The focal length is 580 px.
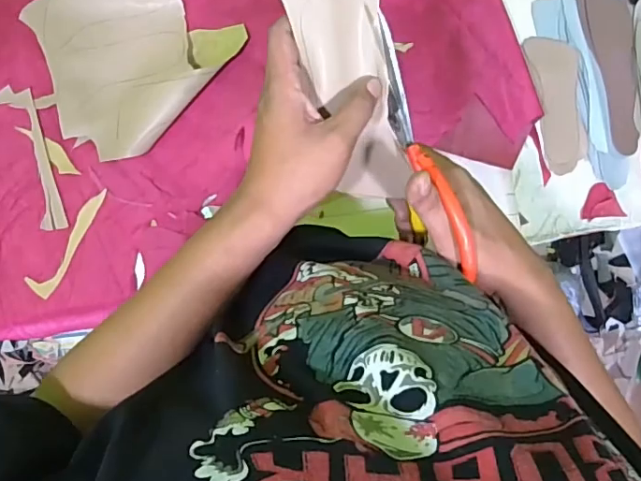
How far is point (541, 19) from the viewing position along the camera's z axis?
697 millimetres

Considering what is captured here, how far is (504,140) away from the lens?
2.251 ft

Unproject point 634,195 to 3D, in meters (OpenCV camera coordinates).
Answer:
(0.450, -0.064, 0.736)

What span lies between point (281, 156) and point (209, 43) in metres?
0.342

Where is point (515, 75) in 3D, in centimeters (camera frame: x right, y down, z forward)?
(23.9, -20.0, 65.3)

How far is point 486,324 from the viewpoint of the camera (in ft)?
1.090

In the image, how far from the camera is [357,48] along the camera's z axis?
0.390 m

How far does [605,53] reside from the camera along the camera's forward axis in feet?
2.294

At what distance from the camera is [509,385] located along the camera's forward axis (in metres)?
0.277

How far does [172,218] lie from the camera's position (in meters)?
0.685

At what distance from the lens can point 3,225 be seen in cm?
65.3

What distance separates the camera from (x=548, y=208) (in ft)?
2.394

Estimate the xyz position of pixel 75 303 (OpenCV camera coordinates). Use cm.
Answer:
(-30.9, 8.0, 68.2)
